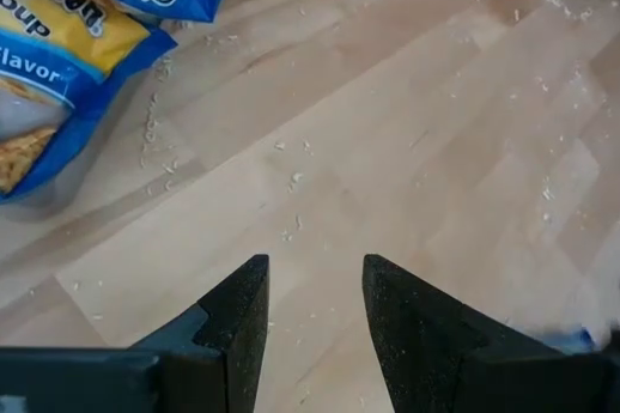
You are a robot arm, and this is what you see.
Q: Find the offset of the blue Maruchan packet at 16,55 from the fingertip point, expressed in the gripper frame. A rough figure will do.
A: 0.12 metres left, 0.06 metres up and 0.08 metres forward
